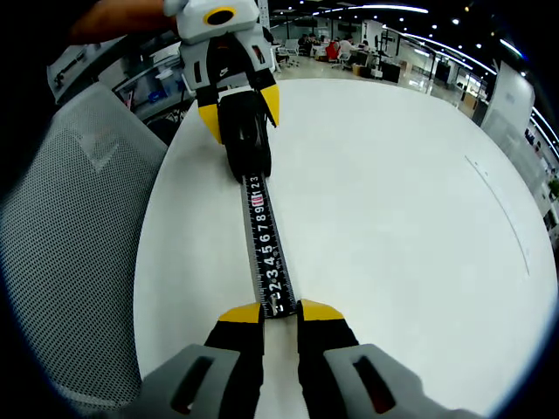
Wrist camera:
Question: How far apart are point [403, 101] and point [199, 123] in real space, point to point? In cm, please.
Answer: approximately 54.6 cm

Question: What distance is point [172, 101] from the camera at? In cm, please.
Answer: approximately 73.7 cm

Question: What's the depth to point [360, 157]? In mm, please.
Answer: approximately 217 mm

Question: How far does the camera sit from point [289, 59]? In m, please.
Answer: approximately 3.528 m

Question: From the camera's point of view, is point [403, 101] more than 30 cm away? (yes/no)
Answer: yes

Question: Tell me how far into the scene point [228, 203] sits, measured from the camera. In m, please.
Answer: approximately 0.184 m

